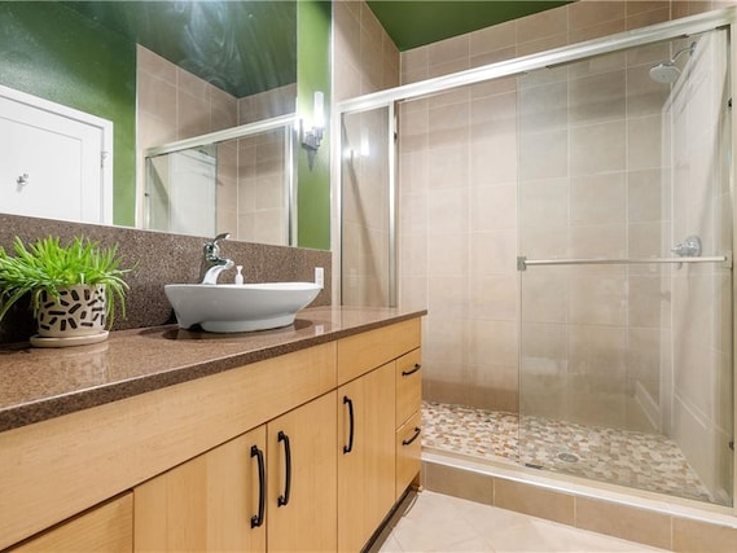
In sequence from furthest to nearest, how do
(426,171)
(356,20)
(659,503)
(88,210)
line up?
(426,171)
(356,20)
(659,503)
(88,210)

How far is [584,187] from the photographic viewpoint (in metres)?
1.93

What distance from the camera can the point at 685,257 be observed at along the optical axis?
1.63 meters

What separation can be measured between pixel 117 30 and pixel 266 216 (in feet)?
2.46

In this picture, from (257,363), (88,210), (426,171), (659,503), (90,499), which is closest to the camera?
(90,499)

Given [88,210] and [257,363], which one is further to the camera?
[88,210]

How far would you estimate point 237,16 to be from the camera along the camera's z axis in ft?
5.11

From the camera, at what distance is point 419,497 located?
1.65 metres

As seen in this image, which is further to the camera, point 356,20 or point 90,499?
point 356,20

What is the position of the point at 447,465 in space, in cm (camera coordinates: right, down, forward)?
(35, 83, 168)

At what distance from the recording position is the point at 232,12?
1.53m

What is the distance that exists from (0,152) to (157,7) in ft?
2.33

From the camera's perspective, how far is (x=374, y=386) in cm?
123

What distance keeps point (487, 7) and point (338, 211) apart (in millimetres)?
1612

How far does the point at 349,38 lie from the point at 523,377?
7.09 feet

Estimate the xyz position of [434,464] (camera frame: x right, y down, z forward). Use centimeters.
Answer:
(30, 84, 170)

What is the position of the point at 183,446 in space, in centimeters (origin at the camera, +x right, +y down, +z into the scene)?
(-29, 27, 62)

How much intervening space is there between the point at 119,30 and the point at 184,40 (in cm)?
26

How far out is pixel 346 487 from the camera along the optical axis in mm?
1073

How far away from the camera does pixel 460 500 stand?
5.35 ft

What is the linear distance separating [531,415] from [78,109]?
7.10 feet

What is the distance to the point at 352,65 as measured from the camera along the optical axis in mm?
2286
